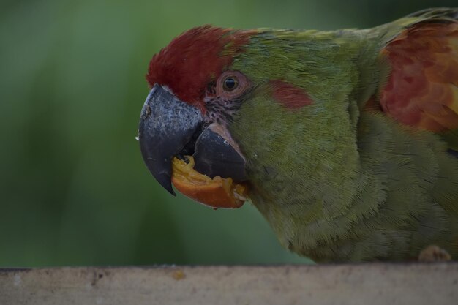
- At what distance from the camera does the orange fruit piece at (x=207, y=186) appear? Answer in a sentence.
- The orange fruit piece at (x=207, y=186) appears at a camera distance of 16.0 in.
